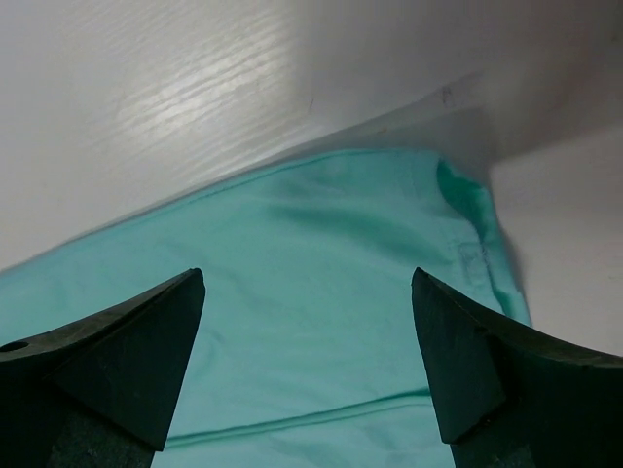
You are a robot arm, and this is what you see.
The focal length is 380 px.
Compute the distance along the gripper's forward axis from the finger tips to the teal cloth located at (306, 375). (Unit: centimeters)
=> The teal cloth is 1.2 cm ahead.
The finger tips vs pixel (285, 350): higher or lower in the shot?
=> The finger tips are higher in the shot.
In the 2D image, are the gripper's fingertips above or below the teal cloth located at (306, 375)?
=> The gripper's fingertips appear above the teal cloth located at (306, 375) in the 2D image.
